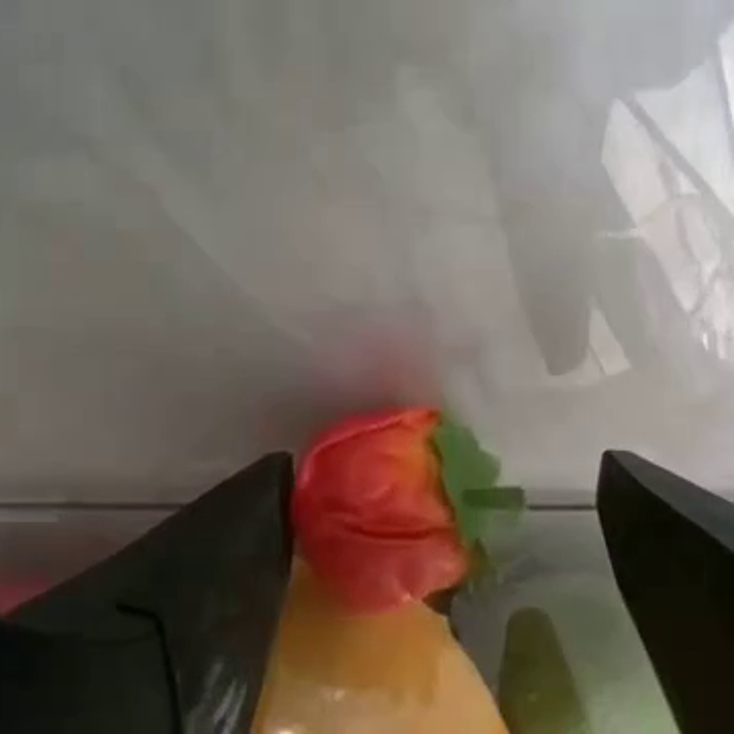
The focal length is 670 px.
- end effector tip to the small red fruit near <376, 508> distance (centimeters): 2
